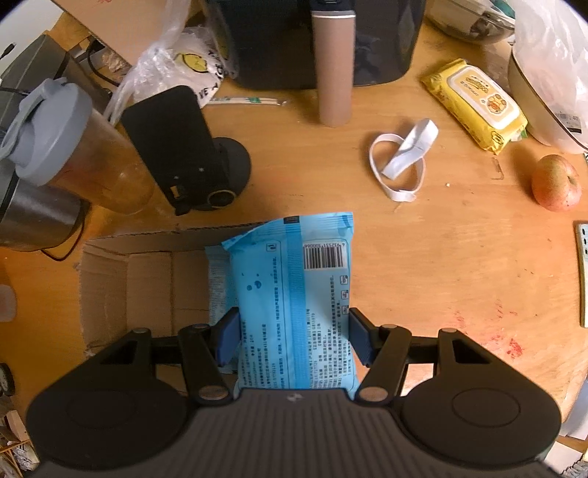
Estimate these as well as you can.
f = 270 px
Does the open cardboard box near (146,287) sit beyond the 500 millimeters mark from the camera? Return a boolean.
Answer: False
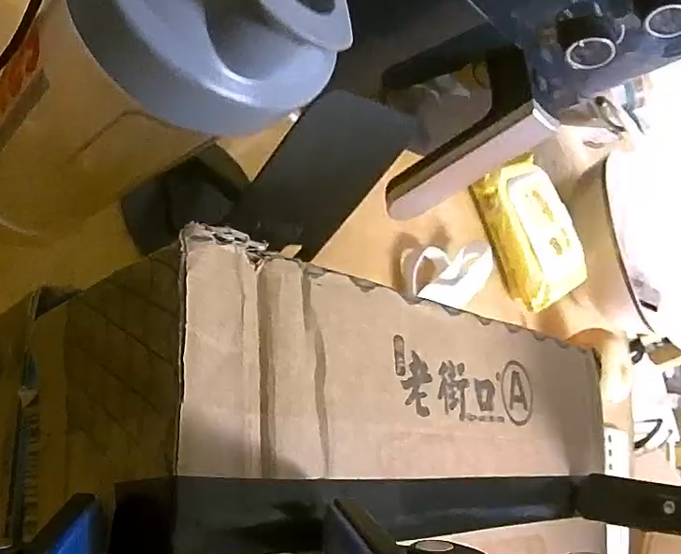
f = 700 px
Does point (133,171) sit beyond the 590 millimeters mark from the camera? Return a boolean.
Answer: False
